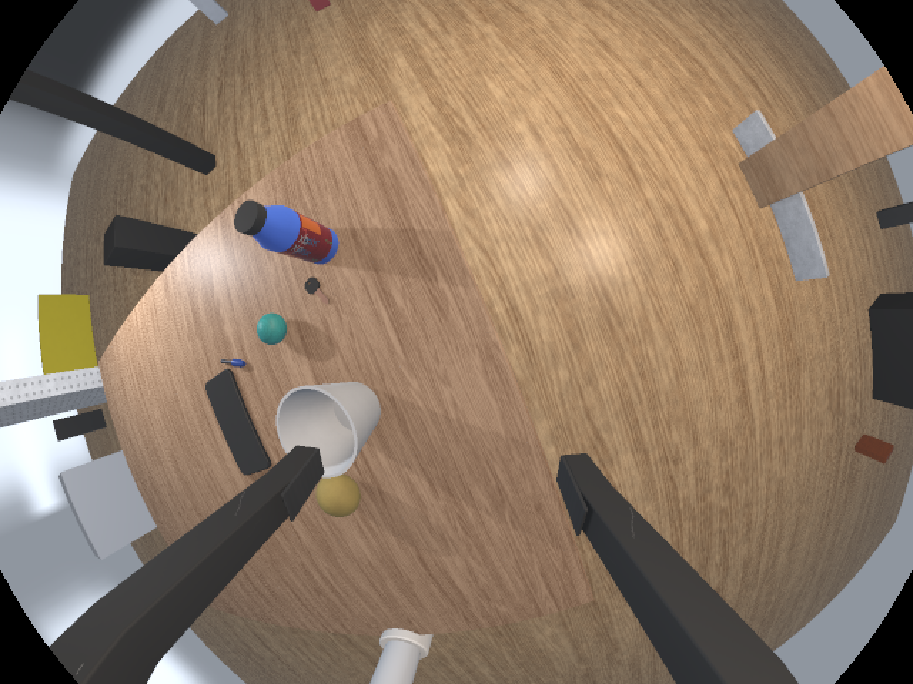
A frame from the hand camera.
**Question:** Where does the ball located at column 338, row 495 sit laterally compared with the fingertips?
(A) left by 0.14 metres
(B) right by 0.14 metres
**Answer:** A

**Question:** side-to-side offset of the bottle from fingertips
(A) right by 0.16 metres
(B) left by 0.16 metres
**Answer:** B

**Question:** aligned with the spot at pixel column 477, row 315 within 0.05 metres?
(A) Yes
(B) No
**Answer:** A

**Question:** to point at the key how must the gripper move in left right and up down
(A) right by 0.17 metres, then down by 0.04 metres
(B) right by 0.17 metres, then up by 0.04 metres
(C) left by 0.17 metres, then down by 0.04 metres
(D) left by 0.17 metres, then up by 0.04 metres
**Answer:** D

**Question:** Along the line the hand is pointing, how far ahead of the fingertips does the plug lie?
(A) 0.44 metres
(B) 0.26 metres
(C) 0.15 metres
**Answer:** B

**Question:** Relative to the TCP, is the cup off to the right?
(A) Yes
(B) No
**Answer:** B

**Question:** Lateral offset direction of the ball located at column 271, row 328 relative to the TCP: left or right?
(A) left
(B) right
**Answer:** A

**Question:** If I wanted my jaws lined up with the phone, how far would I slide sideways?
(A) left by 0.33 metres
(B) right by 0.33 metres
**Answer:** A

